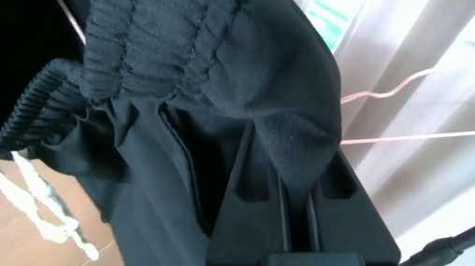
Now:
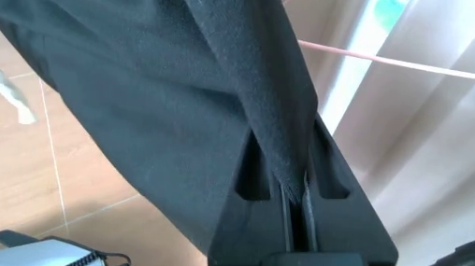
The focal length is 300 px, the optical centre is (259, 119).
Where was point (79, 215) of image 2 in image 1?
out of view
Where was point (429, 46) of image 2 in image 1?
[357, 80]
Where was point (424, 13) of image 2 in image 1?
[351, 56]
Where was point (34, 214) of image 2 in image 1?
out of view
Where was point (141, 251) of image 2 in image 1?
out of view
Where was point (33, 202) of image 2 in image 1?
out of view
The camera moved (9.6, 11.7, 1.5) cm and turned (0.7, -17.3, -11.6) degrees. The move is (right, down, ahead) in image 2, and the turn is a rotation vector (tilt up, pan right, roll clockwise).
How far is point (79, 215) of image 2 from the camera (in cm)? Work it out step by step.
Match in image 1: out of view, so can't triangulate
Estimated depth ≈ 109.2 cm
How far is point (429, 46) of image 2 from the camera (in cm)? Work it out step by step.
Match in image 1: (357, 80)
Lens distortion: small
With the camera's turn undone = (357, 80) rotated by (-0.7, 17.3, 11.6) degrees = (478, 112)
Parallax in y = 112 - 46 = 66 px
Pixels from centre = 112 - 119 = -7 px
Depth = (focal length * move down - pixels from centre * move ahead) / parallax = (300 * 11.7 - (-7) * 1.5) / 66 = (3510 - (-10.5)) / 66 = 3520.5 / 66 = 53.3 cm
